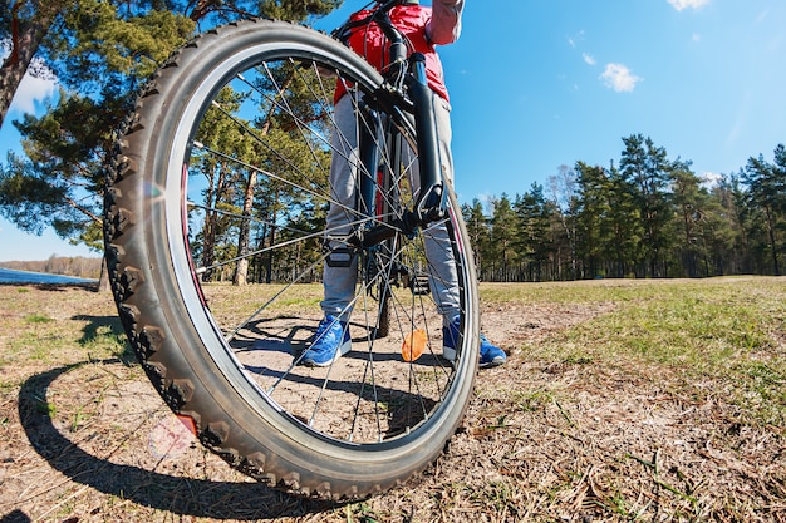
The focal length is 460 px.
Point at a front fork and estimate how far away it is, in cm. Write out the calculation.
Position in the image: (427, 163)
Edges: (392, 236), (417, 53)
Apparent size = √((417 - 392)² + (236 - 53)²) = 185 px
True size ≈ 40.6 cm
Depth = focal length × true size / apparent size = 460 × 40.6 / 185 = 101.0 cm
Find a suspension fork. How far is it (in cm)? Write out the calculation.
Position in the image: (426, 144)
Edges: (417, 53), (432, 221)
Apparent size = √((432 - 417)² + (221 - 53)²) = 169 px
True size ≈ 36.8 cm
Depth = focal length × true size / apparent size = 460 × 36.8 / 169 = 100.2 cm
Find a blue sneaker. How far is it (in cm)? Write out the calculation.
Position in the image: (486, 348)
Edges: (442, 336), (505, 360)
Apparent size = √((505 - 442)² + (360 - 336)²) = 67 px
True size ≈ 17.3 cm
Depth = focal length × true size / apparent size = 460 × 17.3 / 67 = 118.8 cm
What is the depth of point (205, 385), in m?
0.503
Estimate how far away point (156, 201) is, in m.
0.528
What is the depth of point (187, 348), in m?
0.505
